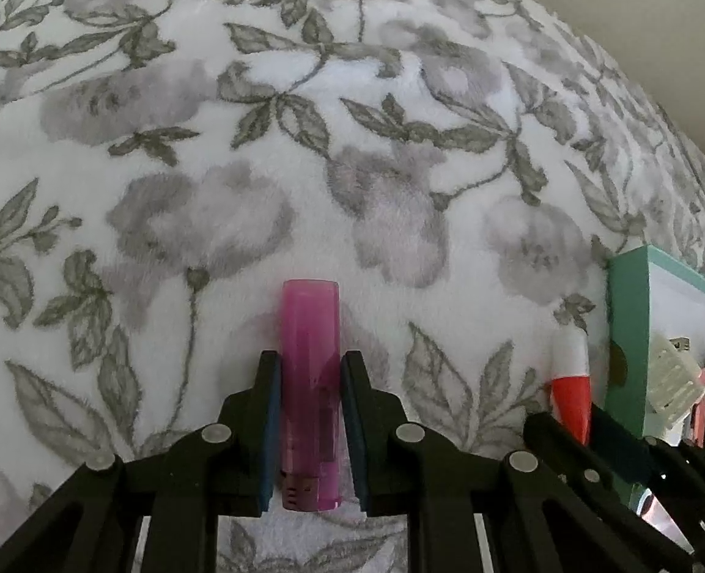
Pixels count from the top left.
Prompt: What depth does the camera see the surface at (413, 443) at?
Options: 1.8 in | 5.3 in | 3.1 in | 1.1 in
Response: 3.1 in

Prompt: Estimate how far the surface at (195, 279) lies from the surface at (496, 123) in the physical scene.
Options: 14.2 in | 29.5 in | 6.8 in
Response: 6.8 in

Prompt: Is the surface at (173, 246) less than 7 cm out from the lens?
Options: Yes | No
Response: No

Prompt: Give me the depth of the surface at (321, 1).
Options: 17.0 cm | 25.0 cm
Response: 17.0 cm

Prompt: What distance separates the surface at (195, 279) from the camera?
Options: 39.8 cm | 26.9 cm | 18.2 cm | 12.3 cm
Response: 12.3 cm

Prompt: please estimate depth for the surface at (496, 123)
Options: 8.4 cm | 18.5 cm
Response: 18.5 cm

